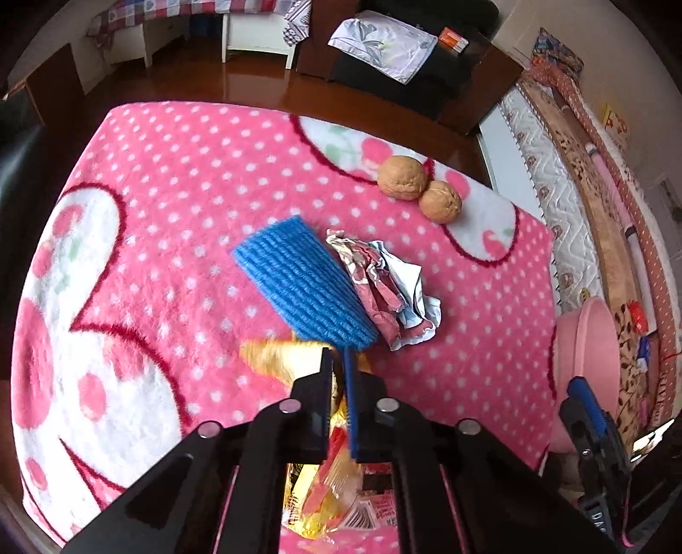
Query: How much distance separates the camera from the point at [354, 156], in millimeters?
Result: Approximately 196 mm.
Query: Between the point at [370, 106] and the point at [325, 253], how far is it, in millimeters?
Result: 1140 mm or so.
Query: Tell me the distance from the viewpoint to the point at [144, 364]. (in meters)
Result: Approximately 0.118 m.
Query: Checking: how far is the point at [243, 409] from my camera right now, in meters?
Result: Close to 0.128 m.
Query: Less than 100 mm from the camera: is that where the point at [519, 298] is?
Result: no
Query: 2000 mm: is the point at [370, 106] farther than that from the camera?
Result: no
